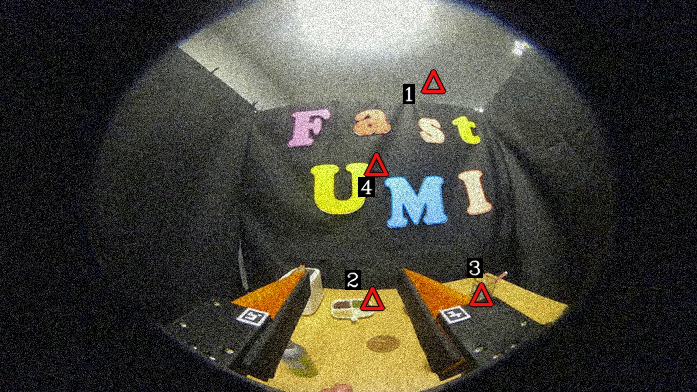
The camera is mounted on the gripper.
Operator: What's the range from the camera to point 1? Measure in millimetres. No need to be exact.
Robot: The camera is separated from point 1 by 1407 mm.
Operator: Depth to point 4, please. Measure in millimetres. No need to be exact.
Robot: From the viewpoint of this photo, point 4 is 936 mm away.
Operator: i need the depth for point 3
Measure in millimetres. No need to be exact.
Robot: The image puts point 3 at a depth of 458 mm.
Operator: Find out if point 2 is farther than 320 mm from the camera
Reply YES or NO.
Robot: YES
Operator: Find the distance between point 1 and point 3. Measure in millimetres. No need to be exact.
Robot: The 3D distance between point 1 and point 3 comes to 2245 mm.
